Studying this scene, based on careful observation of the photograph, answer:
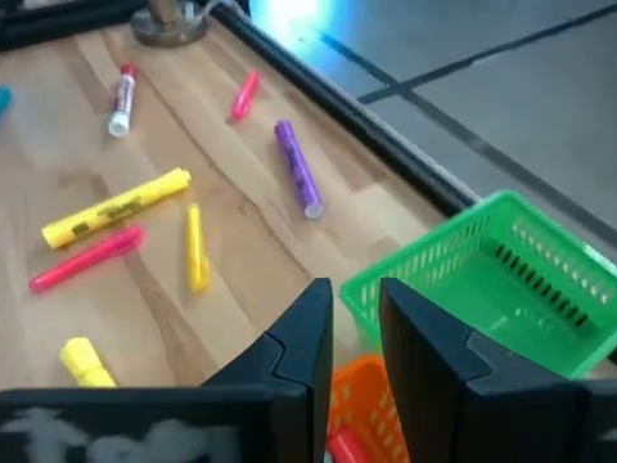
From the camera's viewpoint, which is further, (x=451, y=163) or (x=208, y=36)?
(x=451, y=163)

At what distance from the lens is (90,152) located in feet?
1.350

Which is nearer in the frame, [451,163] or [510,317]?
[510,317]

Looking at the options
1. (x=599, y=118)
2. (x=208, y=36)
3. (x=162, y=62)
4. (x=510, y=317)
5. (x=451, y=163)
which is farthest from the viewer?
(x=599, y=118)

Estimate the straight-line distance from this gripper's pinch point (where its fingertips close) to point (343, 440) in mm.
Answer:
149

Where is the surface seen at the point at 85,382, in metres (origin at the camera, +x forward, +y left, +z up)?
(0.251, 0.132, -0.089)

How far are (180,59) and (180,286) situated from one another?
0.342m

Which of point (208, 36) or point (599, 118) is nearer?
point (208, 36)

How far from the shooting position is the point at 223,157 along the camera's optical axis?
0.404 meters

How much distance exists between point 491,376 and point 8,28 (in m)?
0.694

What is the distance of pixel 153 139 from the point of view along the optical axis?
0.423 m

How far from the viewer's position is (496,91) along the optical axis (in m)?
2.004

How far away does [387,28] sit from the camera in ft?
8.046

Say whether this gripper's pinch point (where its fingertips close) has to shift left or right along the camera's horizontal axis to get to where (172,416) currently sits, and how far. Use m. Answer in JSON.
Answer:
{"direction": "left", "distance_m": 0.026}

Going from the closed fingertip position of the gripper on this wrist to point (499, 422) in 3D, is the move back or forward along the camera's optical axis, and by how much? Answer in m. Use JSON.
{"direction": "back", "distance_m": 0.057}

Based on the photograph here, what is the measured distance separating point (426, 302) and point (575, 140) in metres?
2.051

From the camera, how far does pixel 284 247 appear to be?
0.332m

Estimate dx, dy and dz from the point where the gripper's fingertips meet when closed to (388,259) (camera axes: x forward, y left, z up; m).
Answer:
(0.144, -0.034, 0.001)

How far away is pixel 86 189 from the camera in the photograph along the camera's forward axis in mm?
377

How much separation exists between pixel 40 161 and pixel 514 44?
2.600 m

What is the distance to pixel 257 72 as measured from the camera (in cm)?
50.5

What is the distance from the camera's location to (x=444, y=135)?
5.880 feet

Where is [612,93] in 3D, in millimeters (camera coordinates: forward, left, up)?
(1988, -1502, 683)

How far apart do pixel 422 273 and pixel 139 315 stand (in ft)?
0.647

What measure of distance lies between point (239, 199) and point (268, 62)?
236mm

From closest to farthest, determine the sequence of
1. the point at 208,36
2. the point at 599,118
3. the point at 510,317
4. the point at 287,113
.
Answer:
the point at 510,317
the point at 287,113
the point at 208,36
the point at 599,118

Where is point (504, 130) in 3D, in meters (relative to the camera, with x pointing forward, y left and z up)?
(1.806, -0.866, 0.446)
